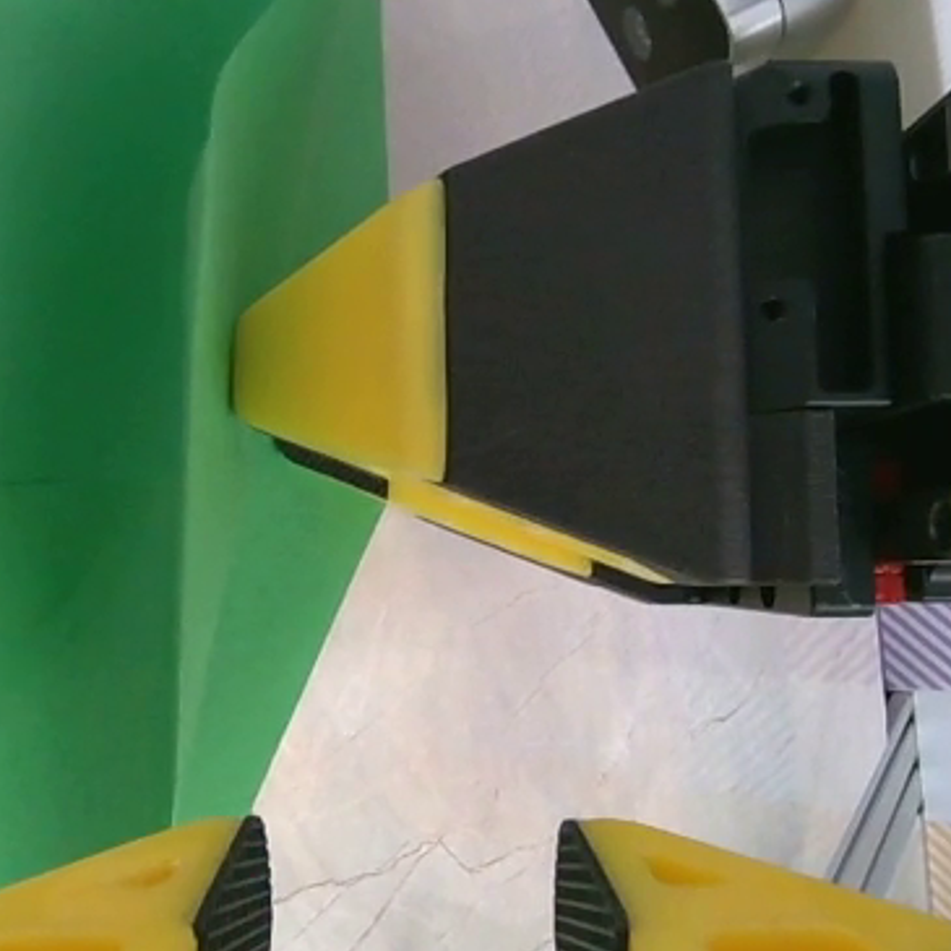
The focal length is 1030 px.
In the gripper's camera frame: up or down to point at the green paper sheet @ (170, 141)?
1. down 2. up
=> 2
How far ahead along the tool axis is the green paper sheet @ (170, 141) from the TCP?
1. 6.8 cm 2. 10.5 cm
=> 2
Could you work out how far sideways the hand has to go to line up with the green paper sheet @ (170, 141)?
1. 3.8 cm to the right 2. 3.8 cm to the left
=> 2
